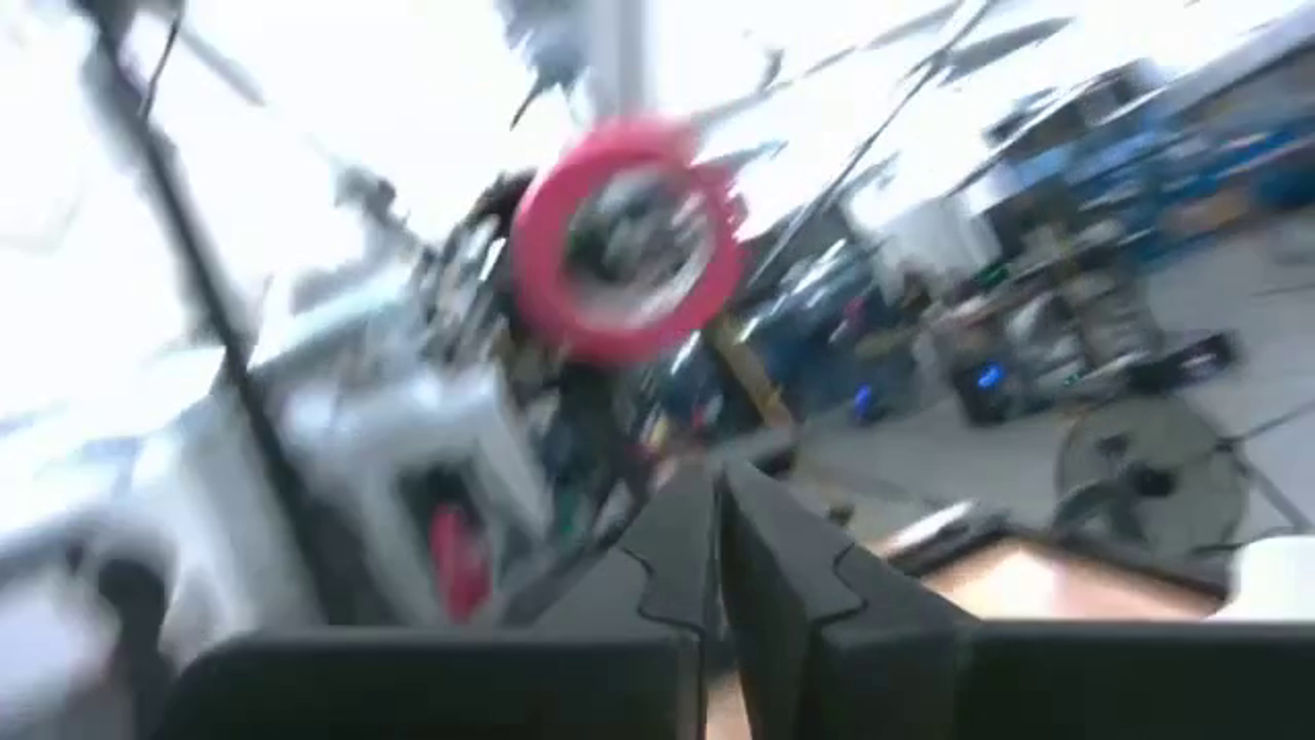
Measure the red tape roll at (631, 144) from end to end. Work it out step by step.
True size: about 12.6 cm
Edges: (535, 328), (713, 169)
Size in pixels = sqrt((713 - 535)^2 + (328 - 169)^2) = 239 px
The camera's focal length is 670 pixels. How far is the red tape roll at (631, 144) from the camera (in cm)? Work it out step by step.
Distance = focal length * true size / size in pixels = 670 * 12.6 / 239 = 35.3 cm
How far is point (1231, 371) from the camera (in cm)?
371.5
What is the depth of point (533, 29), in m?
3.04
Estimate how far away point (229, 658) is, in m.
0.03
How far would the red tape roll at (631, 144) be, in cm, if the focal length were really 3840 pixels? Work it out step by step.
Distance = focal length * true size / size in pixels = 3840 * 12.6 / 239 = 202.4 cm
